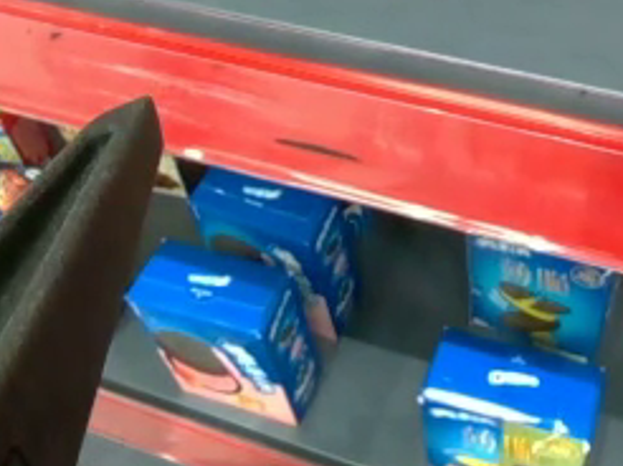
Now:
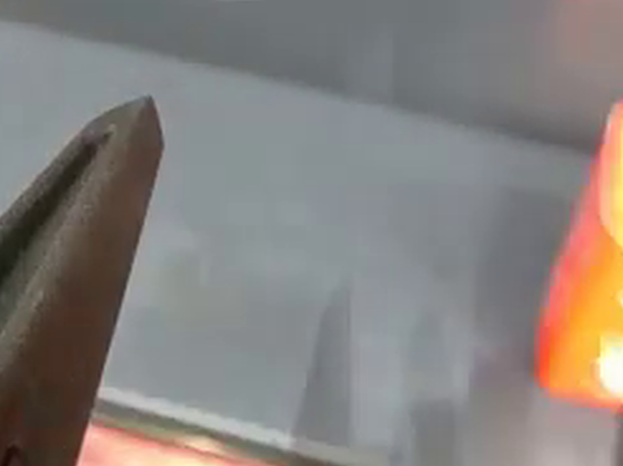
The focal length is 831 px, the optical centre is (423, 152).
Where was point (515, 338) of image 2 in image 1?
out of view
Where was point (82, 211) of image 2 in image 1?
on the gripper
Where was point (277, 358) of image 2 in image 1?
out of view
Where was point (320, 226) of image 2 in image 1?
out of view
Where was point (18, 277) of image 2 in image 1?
on the gripper
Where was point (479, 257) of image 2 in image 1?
out of view
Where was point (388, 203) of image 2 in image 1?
out of view
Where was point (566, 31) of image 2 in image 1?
out of view
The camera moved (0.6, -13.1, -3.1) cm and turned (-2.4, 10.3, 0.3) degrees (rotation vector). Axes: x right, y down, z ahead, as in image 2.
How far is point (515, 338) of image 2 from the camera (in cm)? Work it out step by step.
Same point in image 1: out of view, so can't triangulate
Estimated depth: about 29.1 cm
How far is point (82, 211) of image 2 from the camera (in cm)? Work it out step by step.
Same point in image 1: it moves with the camera, so can't triangulate
Estimated depth: about 9.4 cm
